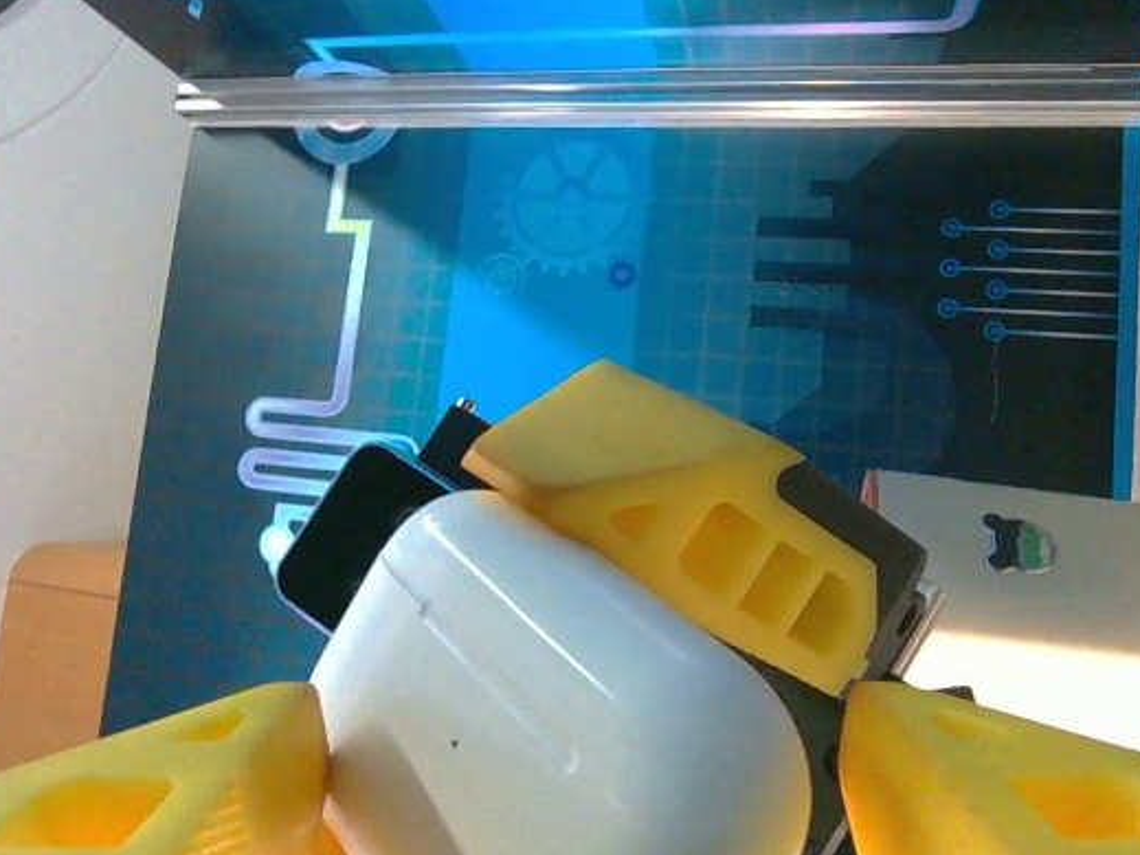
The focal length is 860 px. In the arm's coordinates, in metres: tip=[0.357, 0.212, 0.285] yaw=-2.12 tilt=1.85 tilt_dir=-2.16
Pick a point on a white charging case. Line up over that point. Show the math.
White charging case: at (561, 761)
Where the gripper would land: (584, 728)
Gap right in the picture ≈ -0.011 m
Gap up in the picture ≈ -0.007 m
Picture right, in the arm's axes = (cos(yaw), sin(yaw)) = (cos(-2.12), sin(-2.12)) = (-0.522, -0.853)
Picture up, in the arm's axes = (-sin(yaw), cos(yaw)) = (0.853, -0.522)
Move = gap right × picture right + gap up × picture up = -0.011 × (-0.522, -0.853) + (-0.007) × (0.853, -0.522) = (0.000, 0.013) m
Target = tip + move = (0.357, 0.212) + (0.000, 0.013) = (0.357, 0.225) m
Distance to move = √(0.000² + 0.013²) = 0.013 m
Lined up before moving (within 0.02 m)? 0.013 < 0.02, so yes
